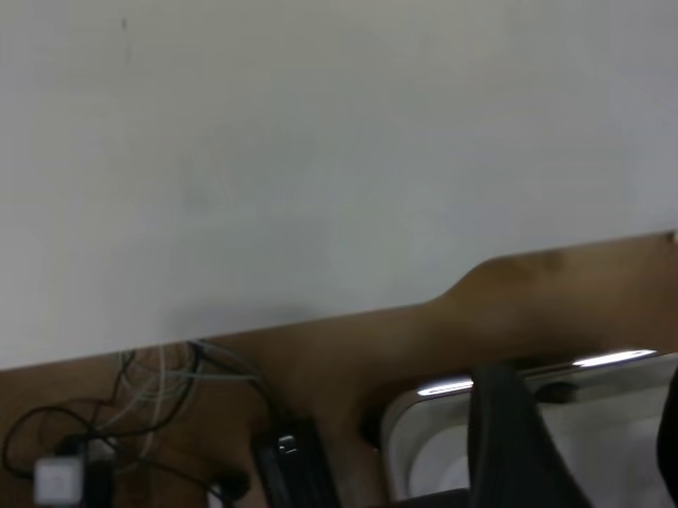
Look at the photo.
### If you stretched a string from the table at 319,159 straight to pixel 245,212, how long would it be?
2.6 inches

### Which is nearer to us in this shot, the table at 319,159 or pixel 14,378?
The table at 319,159

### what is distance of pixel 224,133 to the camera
18.8 inches

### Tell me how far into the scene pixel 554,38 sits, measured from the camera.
19.4 inches

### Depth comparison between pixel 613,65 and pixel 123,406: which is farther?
Pixel 123,406

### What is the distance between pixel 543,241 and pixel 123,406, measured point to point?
17.1 inches

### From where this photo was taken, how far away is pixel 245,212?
18.7 inches

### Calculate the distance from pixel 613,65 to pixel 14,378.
24.1 inches

